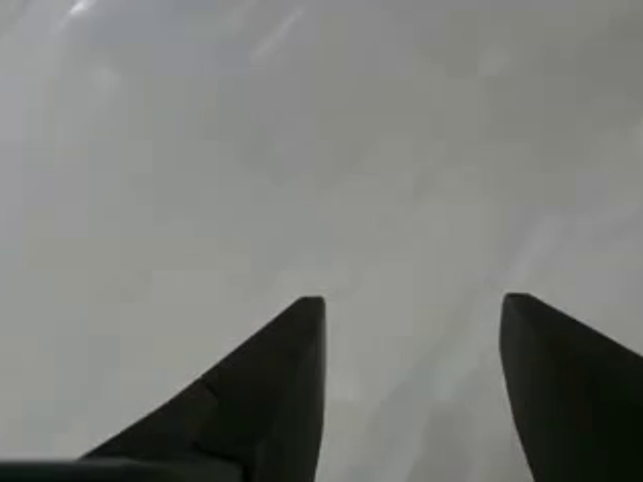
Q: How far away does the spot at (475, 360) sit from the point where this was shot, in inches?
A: 6.6
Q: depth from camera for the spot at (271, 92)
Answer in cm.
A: 21.3
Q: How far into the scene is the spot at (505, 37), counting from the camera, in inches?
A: 7.7
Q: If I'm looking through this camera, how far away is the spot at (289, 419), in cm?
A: 7.6
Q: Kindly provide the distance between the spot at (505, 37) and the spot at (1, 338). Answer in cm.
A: 18.2
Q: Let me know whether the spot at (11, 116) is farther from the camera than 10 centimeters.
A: Yep.
